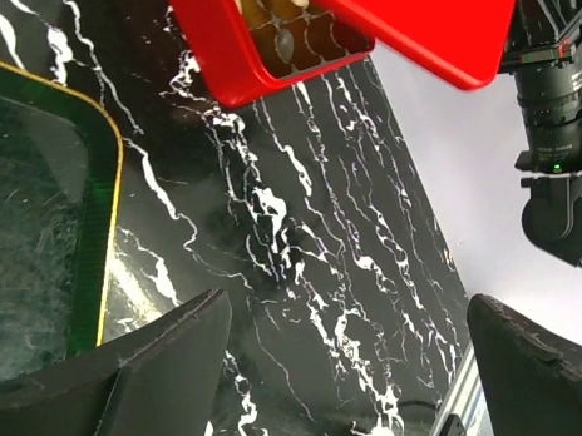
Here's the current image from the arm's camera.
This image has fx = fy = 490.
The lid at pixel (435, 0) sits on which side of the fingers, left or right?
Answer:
Right, no doubt.
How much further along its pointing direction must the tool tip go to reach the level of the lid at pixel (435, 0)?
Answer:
It's 22.7 centimeters.
